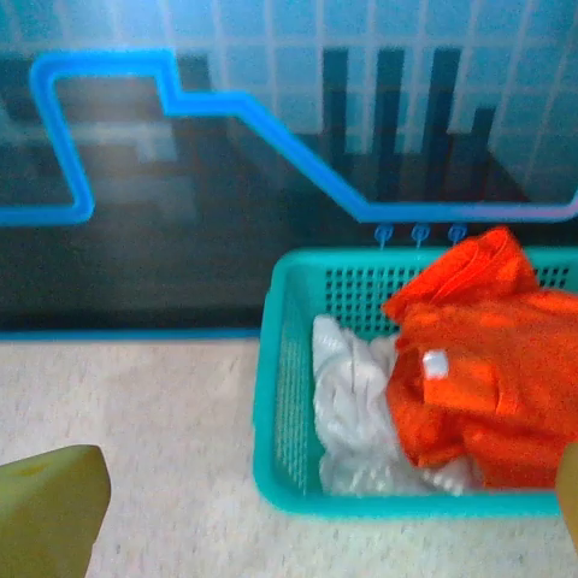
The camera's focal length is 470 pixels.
Of the two objects the teal basket located at column 277, row 399 and the orange t-shirt located at column 540, row 375, the farther one from the fingertips is the orange t-shirt.
To reach the off-white t-shirt located at column 353, row 403, the orange t-shirt located at column 540, row 375 would have to move horizontally in the image, toward the left.
